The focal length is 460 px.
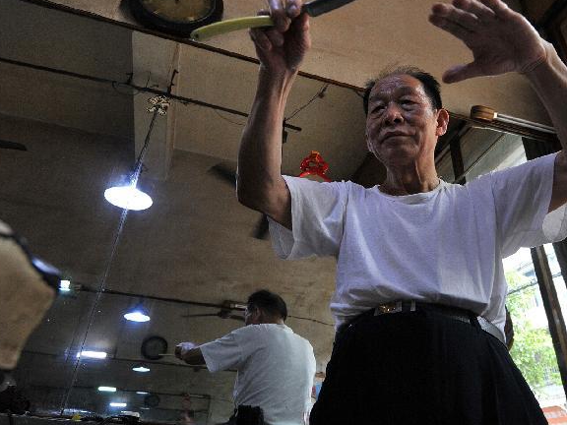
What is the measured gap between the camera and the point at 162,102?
2.30 meters

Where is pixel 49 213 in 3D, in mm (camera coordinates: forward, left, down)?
(2022, 985, 3)

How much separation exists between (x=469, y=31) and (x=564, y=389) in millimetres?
2266

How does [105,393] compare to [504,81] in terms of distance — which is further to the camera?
[504,81]

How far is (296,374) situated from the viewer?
2.22 metres

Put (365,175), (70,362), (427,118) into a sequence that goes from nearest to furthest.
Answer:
(427,118) < (70,362) < (365,175)

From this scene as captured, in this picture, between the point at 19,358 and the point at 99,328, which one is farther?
the point at 99,328

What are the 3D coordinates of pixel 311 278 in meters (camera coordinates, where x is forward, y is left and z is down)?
(2.40, -0.15, 0.35)

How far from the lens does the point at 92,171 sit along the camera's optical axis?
7.27 feet

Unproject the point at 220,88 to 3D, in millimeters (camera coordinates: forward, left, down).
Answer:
(2371, 318, -649)

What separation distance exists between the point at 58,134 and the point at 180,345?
1116 millimetres

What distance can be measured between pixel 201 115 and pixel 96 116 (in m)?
0.49

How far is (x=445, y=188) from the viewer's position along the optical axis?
99 cm

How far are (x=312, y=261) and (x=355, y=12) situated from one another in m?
1.45

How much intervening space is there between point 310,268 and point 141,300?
840 mm

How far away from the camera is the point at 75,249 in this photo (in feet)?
6.76

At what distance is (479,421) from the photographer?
0.63m

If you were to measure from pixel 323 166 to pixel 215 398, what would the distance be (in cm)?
127

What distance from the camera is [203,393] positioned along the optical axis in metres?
2.08

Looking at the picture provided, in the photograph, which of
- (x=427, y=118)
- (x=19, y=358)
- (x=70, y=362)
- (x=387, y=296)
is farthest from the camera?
(x=70, y=362)

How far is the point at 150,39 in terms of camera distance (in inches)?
84.1

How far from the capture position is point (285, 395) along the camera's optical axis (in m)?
2.19

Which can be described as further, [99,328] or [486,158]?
[486,158]
